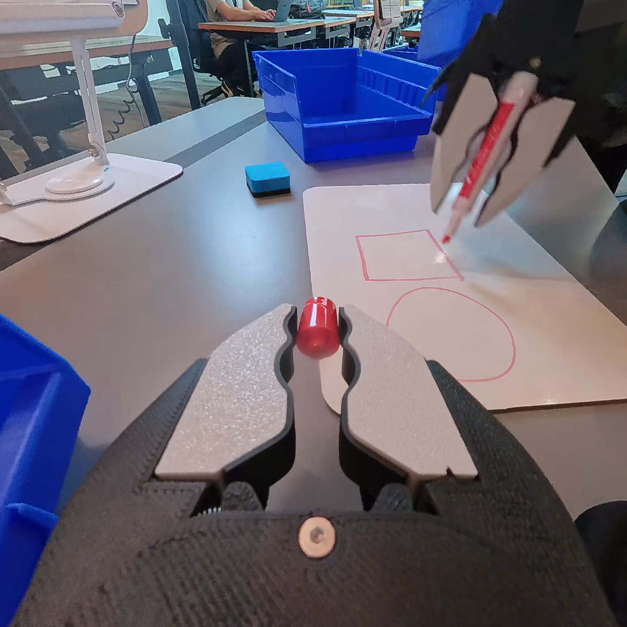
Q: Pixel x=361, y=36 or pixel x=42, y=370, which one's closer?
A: pixel x=42, y=370
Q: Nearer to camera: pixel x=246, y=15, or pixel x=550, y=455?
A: pixel x=550, y=455
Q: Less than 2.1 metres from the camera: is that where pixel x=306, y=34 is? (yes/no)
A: no
